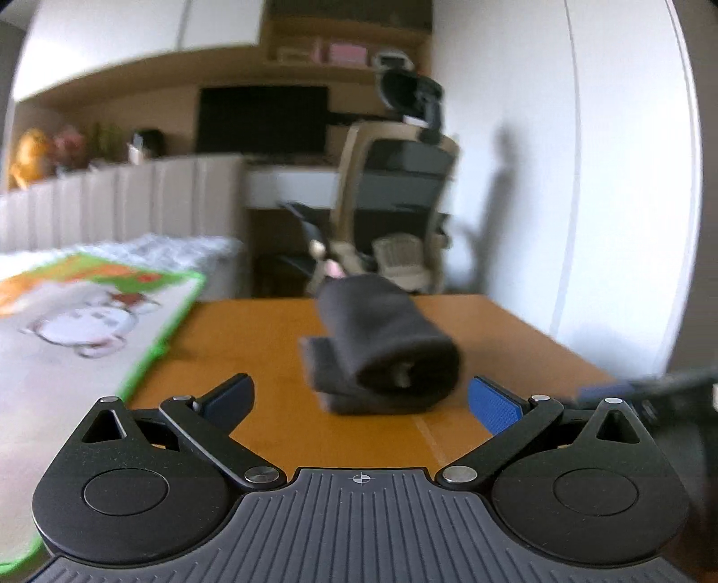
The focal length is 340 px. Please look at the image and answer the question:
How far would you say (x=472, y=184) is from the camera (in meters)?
1.28

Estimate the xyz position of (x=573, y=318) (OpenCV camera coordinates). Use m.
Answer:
(0.584, 0.055, 0.791)

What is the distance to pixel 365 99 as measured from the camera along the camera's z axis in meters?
1.62

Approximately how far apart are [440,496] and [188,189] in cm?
135.4

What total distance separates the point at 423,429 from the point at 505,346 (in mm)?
210

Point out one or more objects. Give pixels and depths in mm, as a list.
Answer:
- orange wooden table (269, 350): 374 mm
- dark grey garment (382, 345): 252 mm
- office chair (395, 206): 1007 mm
- green-edged cartoon-print mat (81, 332): 337 mm

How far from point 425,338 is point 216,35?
4.913 feet

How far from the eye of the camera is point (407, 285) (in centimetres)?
102.9

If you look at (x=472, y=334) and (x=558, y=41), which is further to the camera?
(x=558, y=41)

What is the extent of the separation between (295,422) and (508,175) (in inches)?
43.33

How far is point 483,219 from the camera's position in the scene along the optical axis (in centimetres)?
122.6

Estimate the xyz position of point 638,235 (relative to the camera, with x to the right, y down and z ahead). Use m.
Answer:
(0.631, -0.141, 0.559)

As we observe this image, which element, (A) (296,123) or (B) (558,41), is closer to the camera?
(B) (558,41)

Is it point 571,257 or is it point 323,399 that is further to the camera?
point 571,257

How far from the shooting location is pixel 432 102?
81.4 centimetres

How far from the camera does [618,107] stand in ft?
1.75

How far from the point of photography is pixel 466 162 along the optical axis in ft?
4.28

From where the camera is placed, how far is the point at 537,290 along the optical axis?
3.093ft
